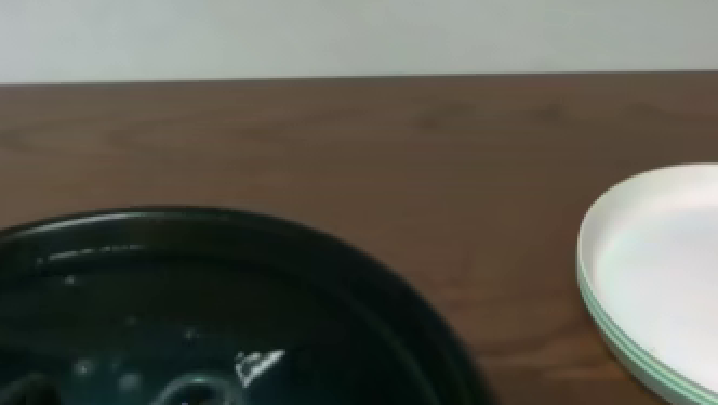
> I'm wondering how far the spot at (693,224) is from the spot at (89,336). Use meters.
0.329m
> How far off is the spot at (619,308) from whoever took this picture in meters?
0.340m
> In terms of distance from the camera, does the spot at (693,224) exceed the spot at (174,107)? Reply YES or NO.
NO
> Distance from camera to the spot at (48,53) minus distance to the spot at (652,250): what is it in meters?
0.249m
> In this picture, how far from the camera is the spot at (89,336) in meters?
0.353m
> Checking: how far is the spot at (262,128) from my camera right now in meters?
0.544m
